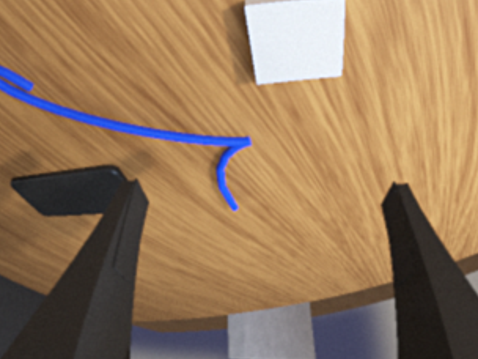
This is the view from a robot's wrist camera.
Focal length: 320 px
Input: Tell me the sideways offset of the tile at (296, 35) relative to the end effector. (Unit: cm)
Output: I'd say 1.6 cm right.
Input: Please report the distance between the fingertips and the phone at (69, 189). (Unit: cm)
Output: The phone at (69, 189) is 23.0 cm away.
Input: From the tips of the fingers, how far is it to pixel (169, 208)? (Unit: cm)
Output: Distance is 21.1 cm.
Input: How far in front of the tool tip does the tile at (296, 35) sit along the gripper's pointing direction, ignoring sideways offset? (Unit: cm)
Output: The tile at (296, 35): 8.5 cm.
